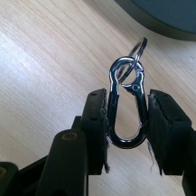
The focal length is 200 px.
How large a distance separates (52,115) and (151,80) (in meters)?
0.08

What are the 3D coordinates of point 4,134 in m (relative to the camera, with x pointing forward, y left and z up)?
(0.167, 0.076, -0.030)

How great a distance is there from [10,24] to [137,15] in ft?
0.31

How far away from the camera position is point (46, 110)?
0.528 ft

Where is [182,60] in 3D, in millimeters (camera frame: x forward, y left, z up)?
(147, -65, 28)

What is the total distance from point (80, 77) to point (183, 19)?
88 millimetres

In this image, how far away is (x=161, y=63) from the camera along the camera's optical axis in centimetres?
14.8

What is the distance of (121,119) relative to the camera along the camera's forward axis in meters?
0.16

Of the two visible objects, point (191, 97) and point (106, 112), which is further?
point (191, 97)

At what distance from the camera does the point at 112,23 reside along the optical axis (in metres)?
0.15

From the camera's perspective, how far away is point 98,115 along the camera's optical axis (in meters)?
0.08

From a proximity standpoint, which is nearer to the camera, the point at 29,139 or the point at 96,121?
the point at 96,121

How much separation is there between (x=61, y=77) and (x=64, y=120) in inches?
1.38

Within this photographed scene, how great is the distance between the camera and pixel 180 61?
0.15 m

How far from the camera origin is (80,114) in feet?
0.52

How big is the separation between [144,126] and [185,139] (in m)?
0.02

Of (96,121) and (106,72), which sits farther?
(106,72)

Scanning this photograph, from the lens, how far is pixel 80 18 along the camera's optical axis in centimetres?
14.8

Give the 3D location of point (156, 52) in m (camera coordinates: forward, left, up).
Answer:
(0.147, -0.045, 0.034)

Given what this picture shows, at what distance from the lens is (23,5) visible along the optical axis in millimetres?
149

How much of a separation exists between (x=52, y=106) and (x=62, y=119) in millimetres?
13
